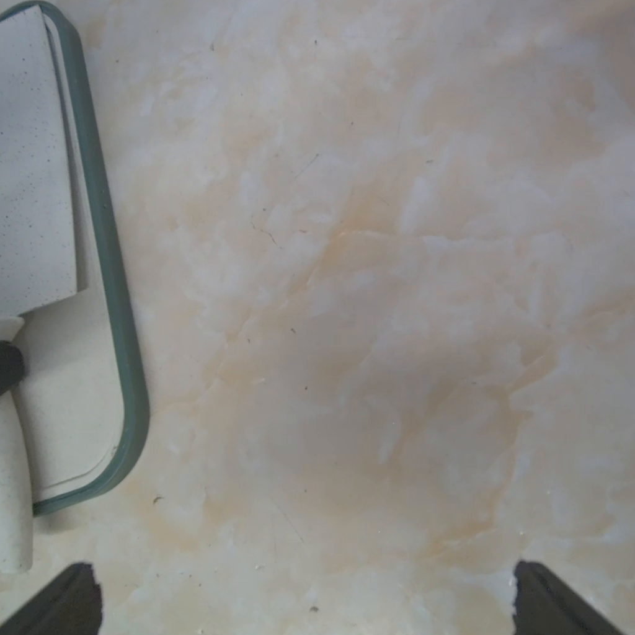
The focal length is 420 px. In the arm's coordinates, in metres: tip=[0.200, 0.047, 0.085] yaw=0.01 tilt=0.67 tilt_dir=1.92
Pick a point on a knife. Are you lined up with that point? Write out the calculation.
Knife: at (15, 184)
Spot straight below the gripper: (362, 483)
Error right in the image ~ -0.194 m
Error up in the image ~ 0.140 m
Image right, in the arm's axes = (cos(yaw), sin(yaw)) = (cos(0.01), sin(0.01)) = (1.000, 0.010)
Image up, in the arm's axes = (-sin(yaw), cos(yaw)) = (-0.010, 1.000)
Move = error right * image right + error up * image up = -0.194 * (1.000, 0.010) + 0.140 * (-0.010, 1.000) = (-0.195, 0.138) m
Target = tip + move = (0.200, 0.047) + (-0.195, 0.138) = (0.005, 0.185) m
Length of the move = sqrt((-0.195)**2 + 0.138**2) = 0.239 m
Lined up (within 0.02 m)? 0.239 >= 0.02, so no
